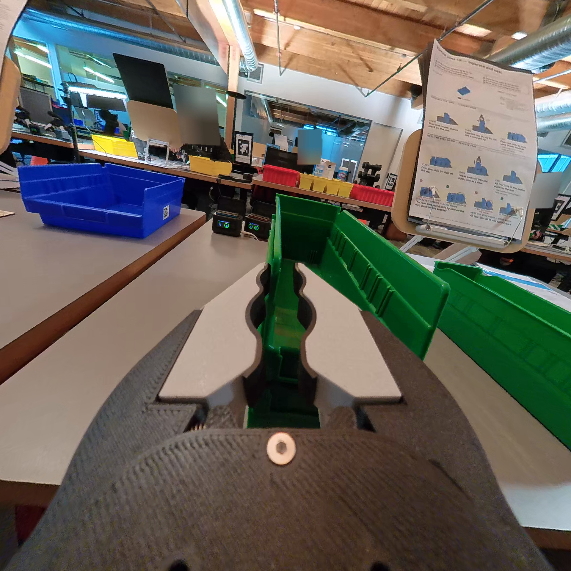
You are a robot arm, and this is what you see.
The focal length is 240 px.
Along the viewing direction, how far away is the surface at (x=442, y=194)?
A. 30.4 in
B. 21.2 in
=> B. 21.2 in
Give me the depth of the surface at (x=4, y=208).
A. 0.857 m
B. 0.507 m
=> B. 0.507 m
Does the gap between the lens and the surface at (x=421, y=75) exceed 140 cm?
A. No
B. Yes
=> A. No
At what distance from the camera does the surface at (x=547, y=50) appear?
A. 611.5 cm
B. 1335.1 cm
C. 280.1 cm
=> C. 280.1 cm
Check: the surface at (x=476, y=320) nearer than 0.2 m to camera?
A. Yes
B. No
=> B. No
